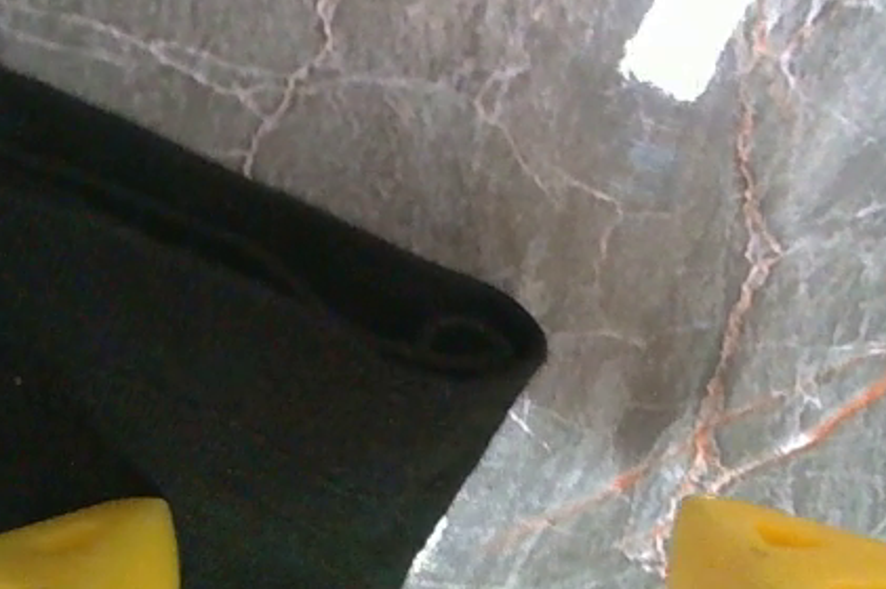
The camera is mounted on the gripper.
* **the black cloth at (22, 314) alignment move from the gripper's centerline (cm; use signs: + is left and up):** (3.7, 3.2)
